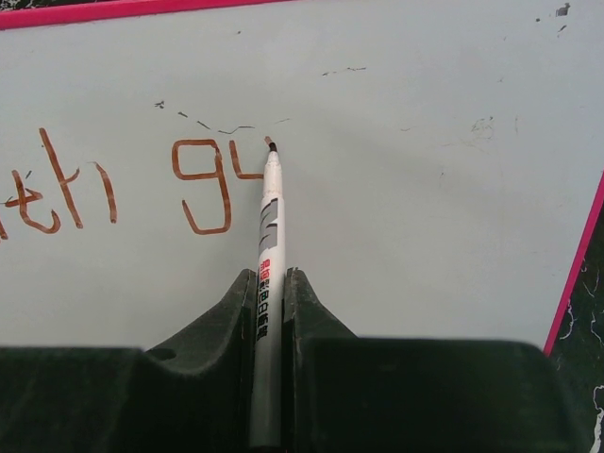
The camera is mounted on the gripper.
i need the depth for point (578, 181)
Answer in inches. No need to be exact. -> About 9 in.
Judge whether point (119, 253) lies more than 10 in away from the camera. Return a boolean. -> False
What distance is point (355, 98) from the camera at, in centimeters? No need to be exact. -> About 19 cm.
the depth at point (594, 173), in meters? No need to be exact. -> About 0.23 m.
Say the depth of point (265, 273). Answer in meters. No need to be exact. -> About 0.14 m.
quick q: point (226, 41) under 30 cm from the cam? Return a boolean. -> True
